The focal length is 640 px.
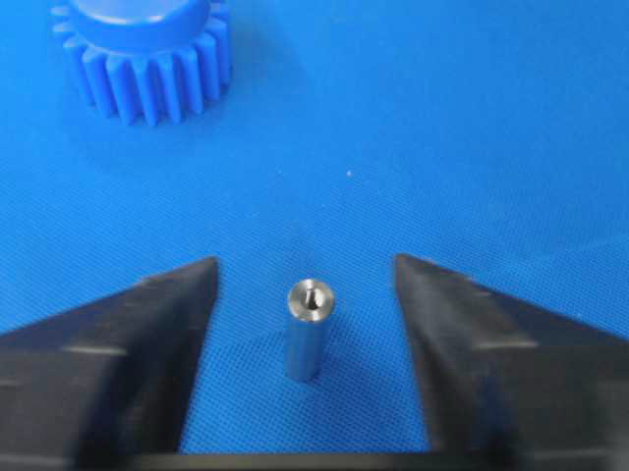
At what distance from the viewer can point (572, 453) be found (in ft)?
0.255

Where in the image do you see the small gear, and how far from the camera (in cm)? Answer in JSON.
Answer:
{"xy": [148, 58], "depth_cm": 22.6}

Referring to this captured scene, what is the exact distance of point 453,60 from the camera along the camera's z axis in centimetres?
28.2

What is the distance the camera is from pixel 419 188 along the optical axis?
24.3cm

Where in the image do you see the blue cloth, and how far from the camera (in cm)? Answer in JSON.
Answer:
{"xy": [472, 137], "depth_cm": 25.8}

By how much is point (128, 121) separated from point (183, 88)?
0.083 feet

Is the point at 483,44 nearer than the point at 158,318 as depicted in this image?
No

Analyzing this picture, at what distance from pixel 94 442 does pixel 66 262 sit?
140 mm

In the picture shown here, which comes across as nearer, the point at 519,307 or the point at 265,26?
the point at 519,307

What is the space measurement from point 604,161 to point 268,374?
0.523 ft

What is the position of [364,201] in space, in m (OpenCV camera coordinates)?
(0.020, -0.016, 0.238)

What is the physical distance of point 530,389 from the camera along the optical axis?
8.2 cm

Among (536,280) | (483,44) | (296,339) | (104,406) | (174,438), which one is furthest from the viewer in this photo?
(483,44)

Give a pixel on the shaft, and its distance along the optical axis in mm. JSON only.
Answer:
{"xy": [308, 331], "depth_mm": 167}

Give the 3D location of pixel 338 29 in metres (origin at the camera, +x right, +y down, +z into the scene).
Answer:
(0.013, -0.098, 0.291)

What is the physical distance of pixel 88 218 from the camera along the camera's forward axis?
0.227 meters

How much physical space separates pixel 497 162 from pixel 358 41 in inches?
3.39

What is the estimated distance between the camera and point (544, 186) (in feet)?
0.806

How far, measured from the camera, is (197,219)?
0.754 ft

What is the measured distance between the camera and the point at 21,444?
7.8 cm
